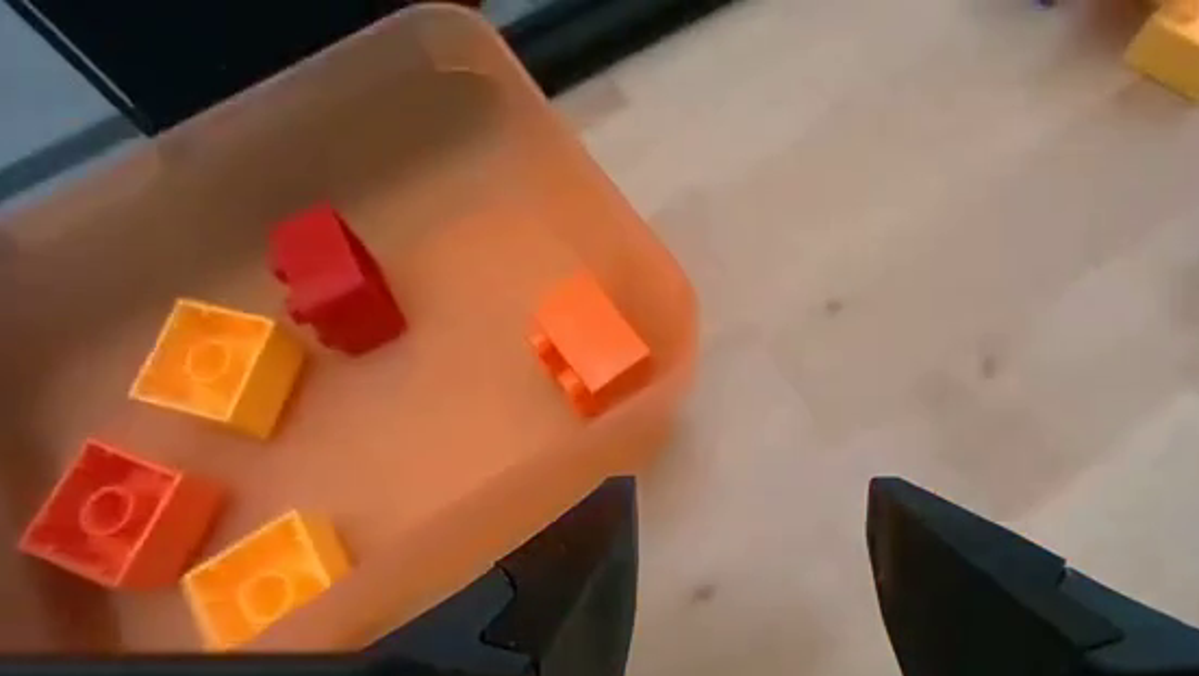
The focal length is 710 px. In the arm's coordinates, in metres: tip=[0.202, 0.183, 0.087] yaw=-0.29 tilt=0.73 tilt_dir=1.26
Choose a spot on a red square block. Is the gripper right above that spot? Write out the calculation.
Red square block: pixel (120, 524)
Going straight down, the gripper lands at: (716, 591)
Offset right in the image ≈ -0.158 m
Offset up in the image ≈ 0.015 m
Image right, in the arm's axes = (cos(yaw), sin(yaw)) = (cos(-0.29), sin(-0.29)) = (0.958, -0.286)
Image up, in the arm's axes = (-sin(yaw), cos(yaw)) = (0.286, 0.958)
Move = offset right × image right + offset up × image up = -0.158 × (0.958, -0.286) + 0.015 × (0.286, 0.958) = (-0.147, 0.060) m
Goal = tip + move = (0.202, 0.183) + (-0.147, 0.060) = (0.055, 0.243) m
Distance to move = √((-0.147)² + 0.060²) = 0.159 m
Lined up (within 0.02 m)? 0.159 ≥ 0.02, so no
